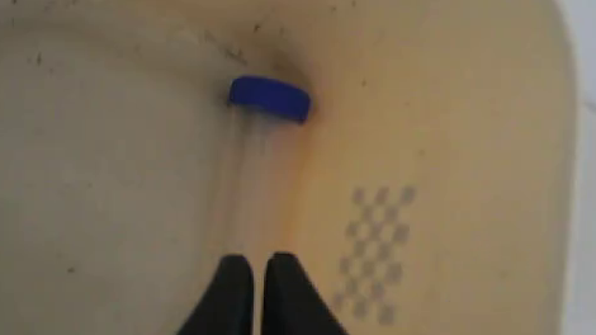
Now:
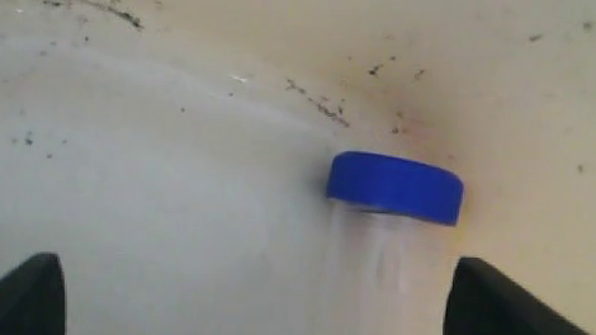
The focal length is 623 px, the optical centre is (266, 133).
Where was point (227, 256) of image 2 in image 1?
[164, 142]
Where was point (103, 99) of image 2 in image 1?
[85, 39]
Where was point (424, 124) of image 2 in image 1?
[289, 63]
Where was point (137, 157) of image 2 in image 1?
[107, 77]
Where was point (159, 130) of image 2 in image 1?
[121, 61]
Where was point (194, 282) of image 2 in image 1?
[142, 156]
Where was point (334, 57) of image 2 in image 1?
[232, 18]
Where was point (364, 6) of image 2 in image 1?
out of view
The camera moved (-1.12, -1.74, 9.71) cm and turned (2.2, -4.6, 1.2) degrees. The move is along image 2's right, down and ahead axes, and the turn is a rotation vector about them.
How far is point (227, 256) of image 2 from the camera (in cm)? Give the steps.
In image 1: (164, 142)
Lens distortion: small
Without the rotation = (164, 142) rotated by (-2.2, 4.6, -1.2) degrees = (215, 167)
Shift in y = 167 - 256 = -89 px
Pixels from centre = 167 - 133 = 34 px
Depth = (focal length · move down - pixels from centre · move ahead) / shift = (623 · (-1.74) - 34 · 9.71) / (-89) = (-1084.02 - 330.14) / (-89) = -1414.16 / (-89) = 15.9 cm
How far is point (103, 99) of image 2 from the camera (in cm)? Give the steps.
In image 1: (85, 39)
Lens distortion: small
Without the rotation = (85, 39) rotated by (-2.2, 4.6, -1.2) degrees = (137, 68)
Shift in x = 137 - 103 = 34 px
Pixels from centre = 137 - 266 = -129 px
Depth = (focal length · move right - pixels from centre · move ahead) / shift = (623 · (-1.12) - (-129) · 9.71) / 34 = (-697.76 - (-1252.59)) / 34 = 554.83 / 34 = 16.3 cm
